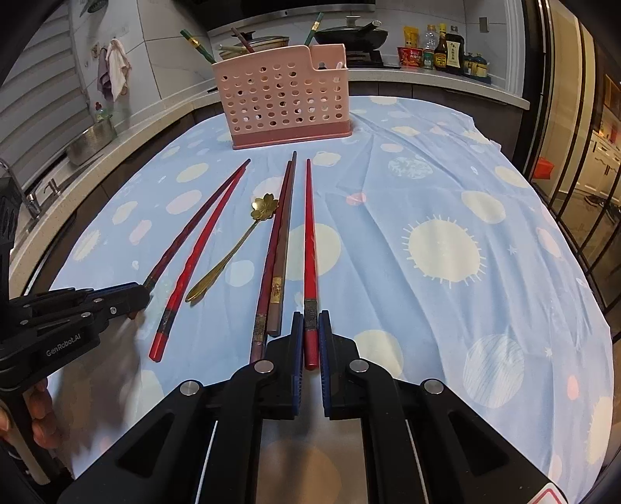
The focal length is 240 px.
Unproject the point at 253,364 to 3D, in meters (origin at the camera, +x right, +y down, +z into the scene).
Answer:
(-0.021, 0.037, 0.078)

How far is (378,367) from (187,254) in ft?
0.578

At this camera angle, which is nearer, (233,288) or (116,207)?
(233,288)

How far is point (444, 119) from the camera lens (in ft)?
1.190

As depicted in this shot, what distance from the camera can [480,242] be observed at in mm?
160

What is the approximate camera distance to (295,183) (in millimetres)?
237

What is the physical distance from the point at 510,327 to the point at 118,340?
285 mm

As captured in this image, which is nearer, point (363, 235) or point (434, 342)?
point (434, 342)

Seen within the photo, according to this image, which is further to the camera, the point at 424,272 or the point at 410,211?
the point at 410,211

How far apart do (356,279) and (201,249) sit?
0.423 ft

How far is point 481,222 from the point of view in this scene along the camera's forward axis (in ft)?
0.571

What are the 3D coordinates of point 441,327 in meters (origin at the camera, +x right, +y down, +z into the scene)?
(0.076, 0.039, 0.123)

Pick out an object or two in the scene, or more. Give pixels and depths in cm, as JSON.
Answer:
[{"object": "pink perforated utensil holder", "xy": [283, 104], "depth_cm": 28.0}]

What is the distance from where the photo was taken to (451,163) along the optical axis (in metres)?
0.241

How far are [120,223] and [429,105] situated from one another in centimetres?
62.7

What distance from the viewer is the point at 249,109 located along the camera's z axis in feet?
0.921

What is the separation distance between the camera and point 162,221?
230mm

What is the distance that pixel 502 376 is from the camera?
94mm
